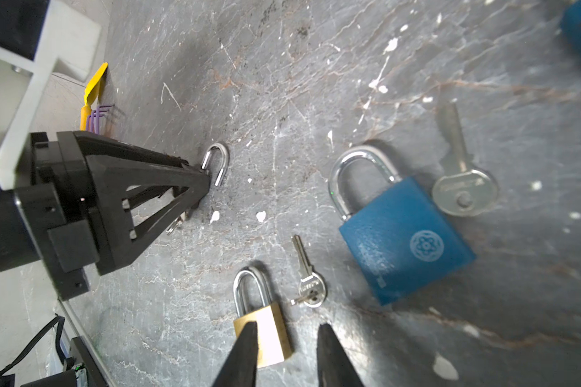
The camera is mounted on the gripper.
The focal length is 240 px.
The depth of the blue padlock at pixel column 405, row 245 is 88 mm.
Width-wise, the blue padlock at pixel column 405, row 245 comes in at 36 mm.
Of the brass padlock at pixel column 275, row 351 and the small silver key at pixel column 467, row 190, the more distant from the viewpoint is the brass padlock.
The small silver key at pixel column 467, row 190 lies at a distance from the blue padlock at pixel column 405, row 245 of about 30 mm.
